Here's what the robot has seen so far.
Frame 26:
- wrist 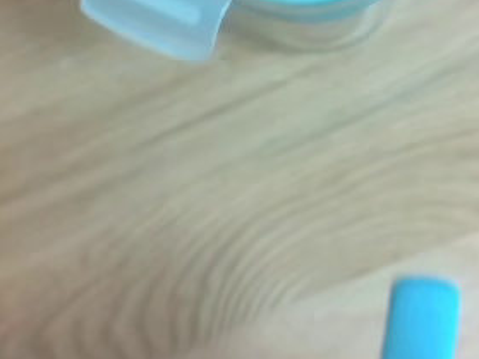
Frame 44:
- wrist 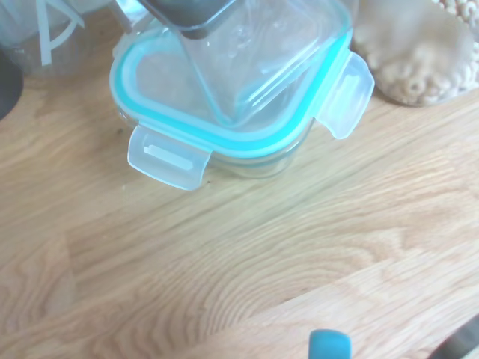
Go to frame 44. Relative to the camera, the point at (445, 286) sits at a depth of 10 in.
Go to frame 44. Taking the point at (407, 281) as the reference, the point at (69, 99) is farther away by 4 in.
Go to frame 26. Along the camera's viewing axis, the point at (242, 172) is 14 in out.
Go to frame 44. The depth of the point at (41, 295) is 12 in.
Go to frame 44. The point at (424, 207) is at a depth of 11 in.
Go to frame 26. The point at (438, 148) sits 14 in from the camera.
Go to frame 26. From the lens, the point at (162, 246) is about 14 in away.
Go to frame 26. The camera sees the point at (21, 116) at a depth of 15 in.
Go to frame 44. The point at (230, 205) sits 12 in from the camera.
